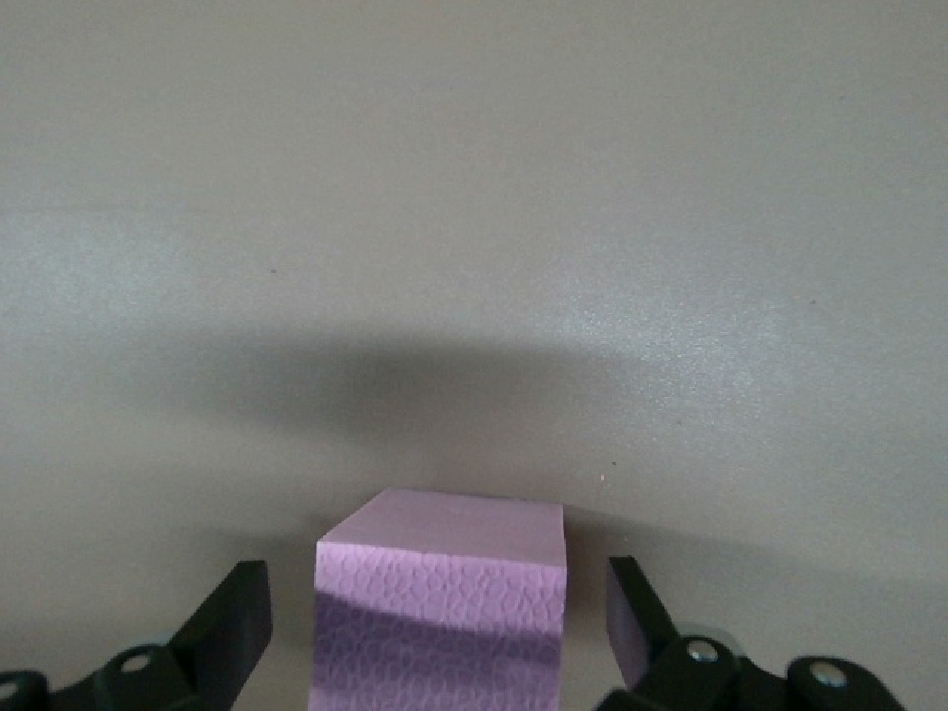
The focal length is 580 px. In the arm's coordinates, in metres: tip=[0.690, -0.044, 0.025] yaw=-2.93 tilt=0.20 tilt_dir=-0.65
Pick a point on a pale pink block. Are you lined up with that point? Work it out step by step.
Pale pink block: at (440, 599)
Going straight down, the gripper lands at: (439, 566)
Error right in the image ~ 0.006 m
Error up in the image ~ 0.002 m
Image right, in the arm's axes = (cos(yaw), sin(yaw)) = (cos(-2.93), sin(-2.93)) = (-0.978, -0.210)
Image up, in the arm's axes = (-sin(yaw), cos(yaw)) = (0.210, -0.978)
Move = error right * image right + error up * image up = 0.006 * (-0.978, -0.210) + 0.002 * (0.210, -0.978) = (-0.005, -0.003) m
Target = tip + move = (0.690, -0.044) + (-0.005, -0.003) = (0.685, -0.047) m
Distance to move = sqrt((-0.005)**2 + (-0.003)**2) = 0.006 m
Lined up (within 0.02 m)? 0.006 < 0.02, so yes
